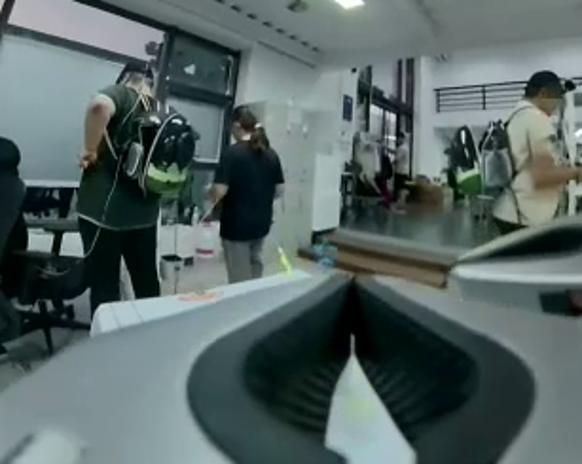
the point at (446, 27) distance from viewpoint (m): 2.37
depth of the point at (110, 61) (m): 2.36
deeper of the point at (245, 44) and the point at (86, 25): point at (245, 44)
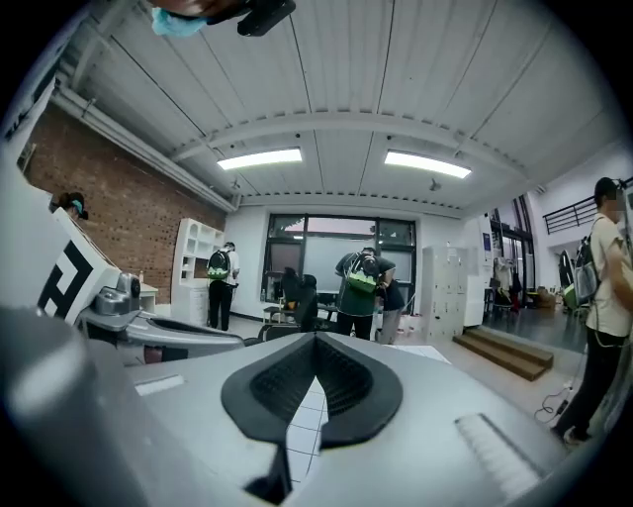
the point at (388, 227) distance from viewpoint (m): 3.30
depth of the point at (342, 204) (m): 3.06
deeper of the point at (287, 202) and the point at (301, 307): point at (287, 202)
